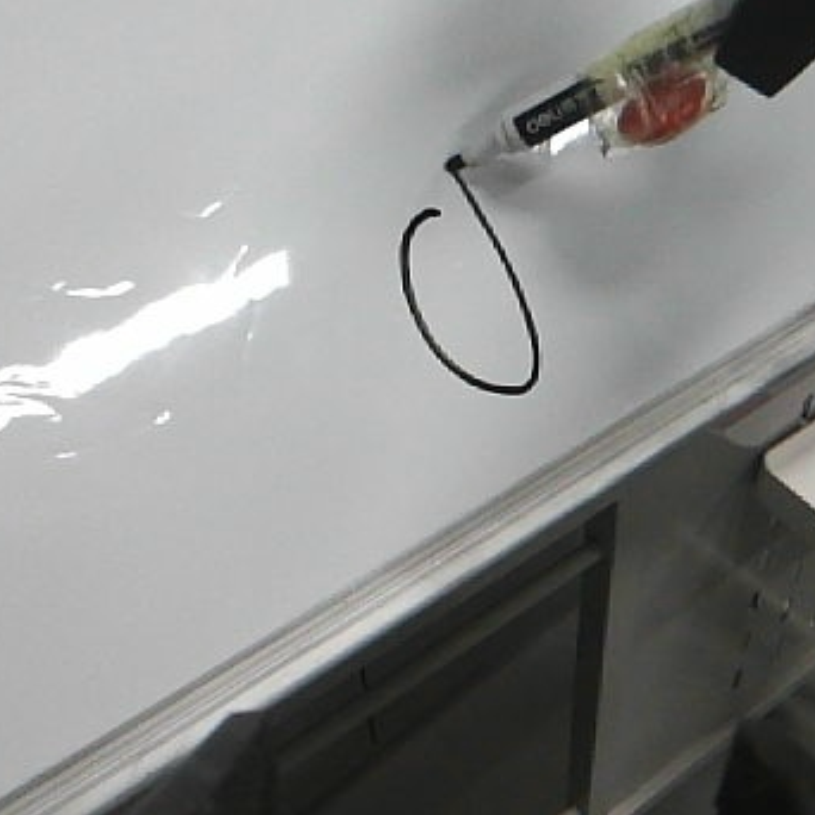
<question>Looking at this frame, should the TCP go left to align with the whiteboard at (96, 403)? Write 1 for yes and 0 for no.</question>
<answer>1</answer>
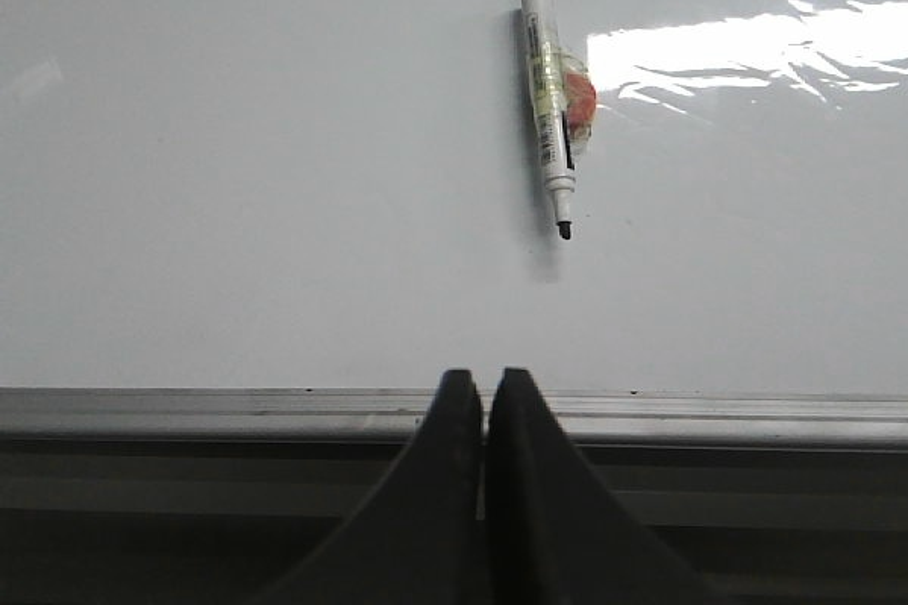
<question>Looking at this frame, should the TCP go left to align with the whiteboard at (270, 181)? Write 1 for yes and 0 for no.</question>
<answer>1</answer>
